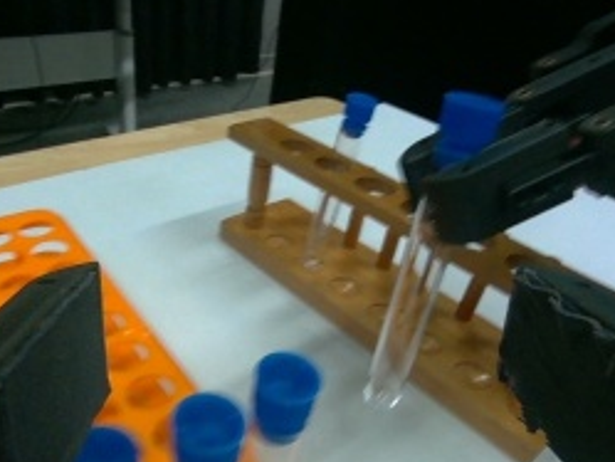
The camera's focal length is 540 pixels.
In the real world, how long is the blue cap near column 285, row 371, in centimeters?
2.1
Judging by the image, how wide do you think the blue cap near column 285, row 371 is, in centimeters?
1.4
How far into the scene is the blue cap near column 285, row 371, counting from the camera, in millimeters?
130
